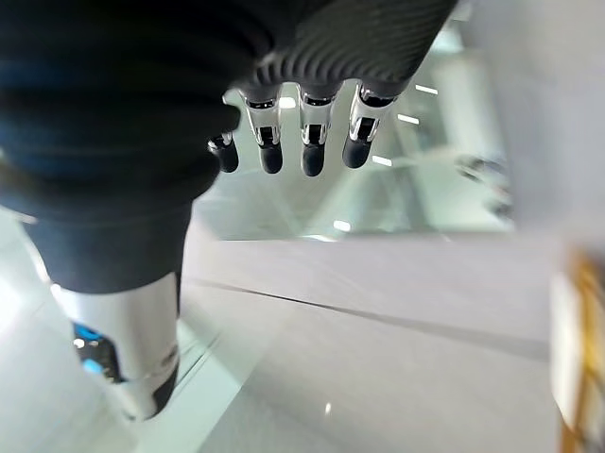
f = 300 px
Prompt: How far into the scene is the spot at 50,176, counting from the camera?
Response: 5.2 centimetres

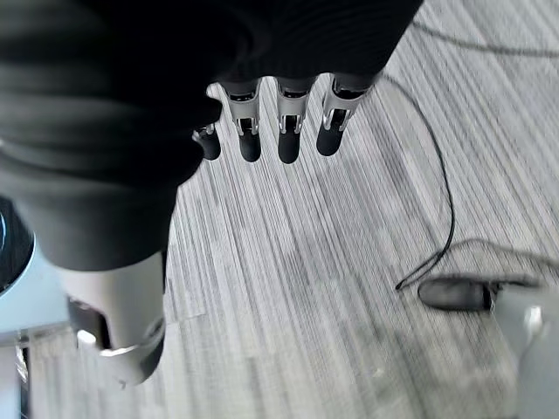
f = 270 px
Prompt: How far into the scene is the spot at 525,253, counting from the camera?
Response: 51.1 centimetres

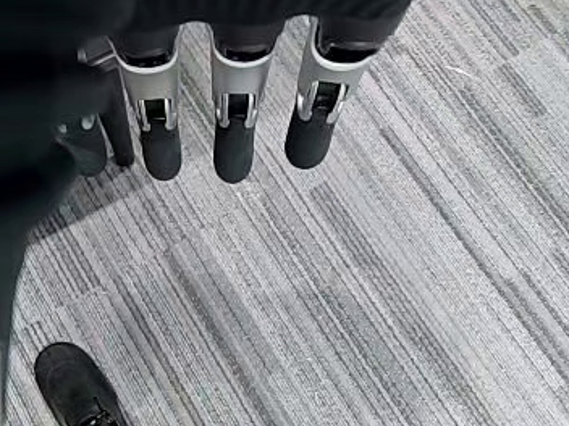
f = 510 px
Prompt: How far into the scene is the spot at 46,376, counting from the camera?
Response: 50.9 centimetres

